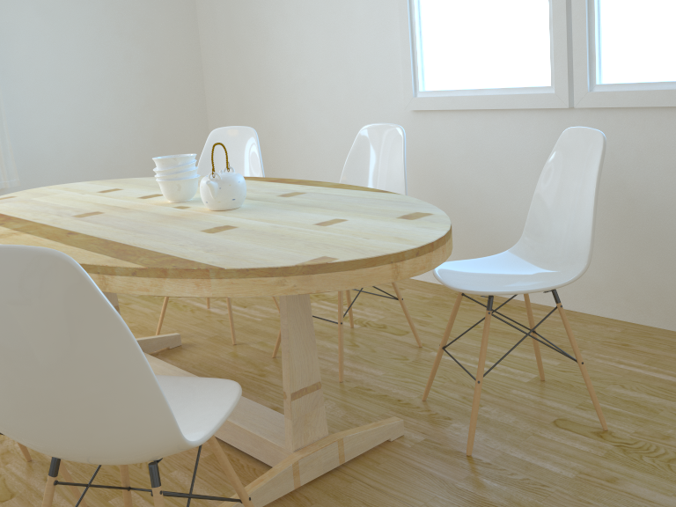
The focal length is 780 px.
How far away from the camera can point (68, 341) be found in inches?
51.6

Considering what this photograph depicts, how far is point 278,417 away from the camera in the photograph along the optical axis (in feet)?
8.00

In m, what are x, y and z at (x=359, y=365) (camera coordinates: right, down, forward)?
(0.08, 0.43, 3.05)

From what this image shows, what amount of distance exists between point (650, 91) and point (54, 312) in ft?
8.03

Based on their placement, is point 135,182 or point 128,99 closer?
point 135,182

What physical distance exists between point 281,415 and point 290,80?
261cm

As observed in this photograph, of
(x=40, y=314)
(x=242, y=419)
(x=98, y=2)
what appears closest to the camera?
(x=40, y=314)

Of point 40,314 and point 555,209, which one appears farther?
point 555,209

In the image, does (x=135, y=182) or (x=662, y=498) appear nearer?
(x=662, y=498)

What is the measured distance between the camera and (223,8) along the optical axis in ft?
16.1

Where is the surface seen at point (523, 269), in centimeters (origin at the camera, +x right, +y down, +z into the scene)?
(60, 5, 253)

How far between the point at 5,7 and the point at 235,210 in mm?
2749

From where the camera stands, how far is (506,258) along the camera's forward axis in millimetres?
2618

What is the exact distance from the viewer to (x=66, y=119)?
4.63 meters

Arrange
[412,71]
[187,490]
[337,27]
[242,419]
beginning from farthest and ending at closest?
[337,27] → [412,71] → [242,419] → [187,490]

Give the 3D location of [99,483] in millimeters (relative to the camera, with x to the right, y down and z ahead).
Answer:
(-696, 670, 2326)

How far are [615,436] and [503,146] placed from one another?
1.58 metres

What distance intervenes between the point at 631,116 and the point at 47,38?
3.28 metres

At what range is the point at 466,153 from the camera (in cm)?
372

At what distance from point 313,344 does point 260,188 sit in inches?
32.1

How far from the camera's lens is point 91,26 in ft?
15.3

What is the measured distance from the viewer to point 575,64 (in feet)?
10.3

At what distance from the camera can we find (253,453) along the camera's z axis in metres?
2.37
